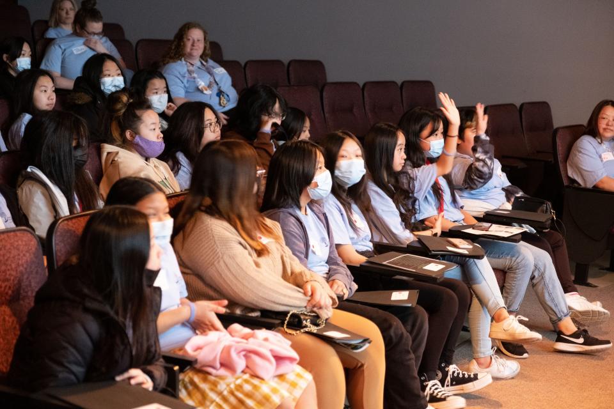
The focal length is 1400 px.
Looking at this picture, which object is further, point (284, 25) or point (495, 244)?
point (284, 25)

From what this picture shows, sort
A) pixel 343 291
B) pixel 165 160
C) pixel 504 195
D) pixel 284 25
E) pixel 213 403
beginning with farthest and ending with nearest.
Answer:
pixel 284 25, pixel 504 195, pixel 165 160, pixel 343 291, pixel 213 403

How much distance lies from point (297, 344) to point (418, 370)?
1.30 m

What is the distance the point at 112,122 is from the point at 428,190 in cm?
165

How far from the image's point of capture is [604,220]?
27.3 ft

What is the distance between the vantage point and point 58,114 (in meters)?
5.03

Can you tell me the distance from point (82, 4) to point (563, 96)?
579 cm

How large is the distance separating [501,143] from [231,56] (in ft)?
9.49

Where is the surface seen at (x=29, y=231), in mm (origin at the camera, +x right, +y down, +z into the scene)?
(-712, 68, 3577)

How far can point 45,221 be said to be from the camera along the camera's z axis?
4862 millimetres

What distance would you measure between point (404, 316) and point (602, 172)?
3831 mm

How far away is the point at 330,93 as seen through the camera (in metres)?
10.1

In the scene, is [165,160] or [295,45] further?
[295,45]

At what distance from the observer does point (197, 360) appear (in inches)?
143

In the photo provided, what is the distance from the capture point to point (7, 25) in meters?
9.79

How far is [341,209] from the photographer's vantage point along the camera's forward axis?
5.72 meters

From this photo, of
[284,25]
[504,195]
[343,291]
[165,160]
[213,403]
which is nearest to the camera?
[213,403]

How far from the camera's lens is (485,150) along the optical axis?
288 inches

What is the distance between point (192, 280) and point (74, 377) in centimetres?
125

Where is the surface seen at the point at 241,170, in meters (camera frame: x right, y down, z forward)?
(-0.20, -0.10, 4.26)

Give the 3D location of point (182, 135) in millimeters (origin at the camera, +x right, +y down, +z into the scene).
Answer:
(-543, -303, 6094)

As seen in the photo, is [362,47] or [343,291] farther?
[362,47]

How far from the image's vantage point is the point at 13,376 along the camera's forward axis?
10.1 feet
